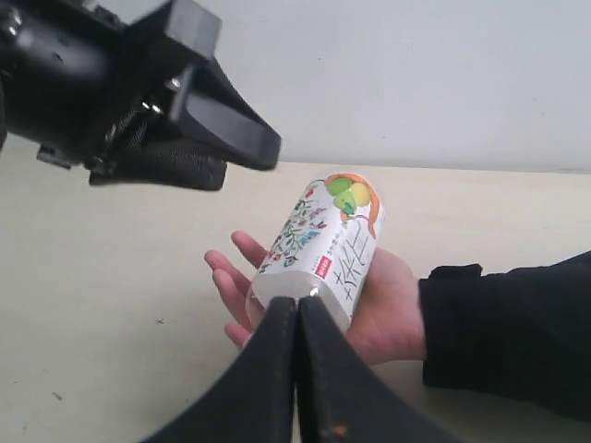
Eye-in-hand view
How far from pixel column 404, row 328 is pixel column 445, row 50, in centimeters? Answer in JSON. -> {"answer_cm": 44.4}
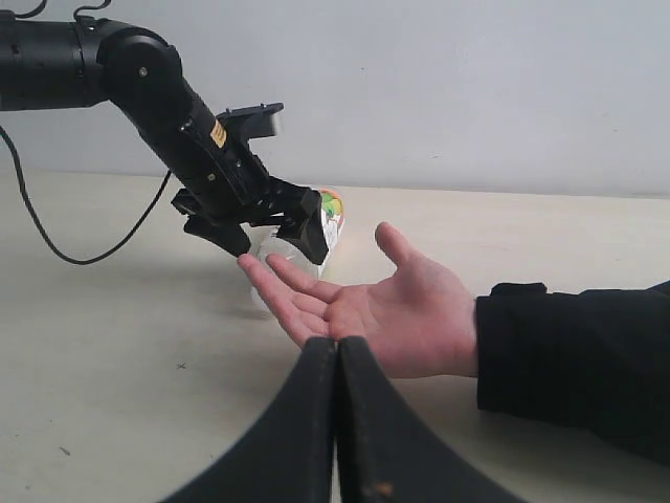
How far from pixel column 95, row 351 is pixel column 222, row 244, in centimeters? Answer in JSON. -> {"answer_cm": 16.1}
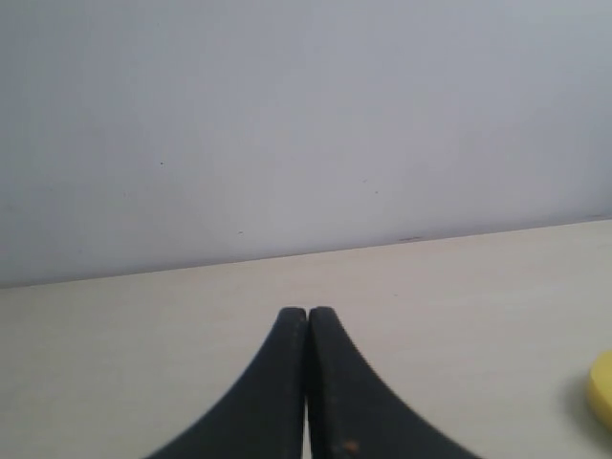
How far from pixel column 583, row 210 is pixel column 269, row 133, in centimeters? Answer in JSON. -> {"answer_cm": 47.8}
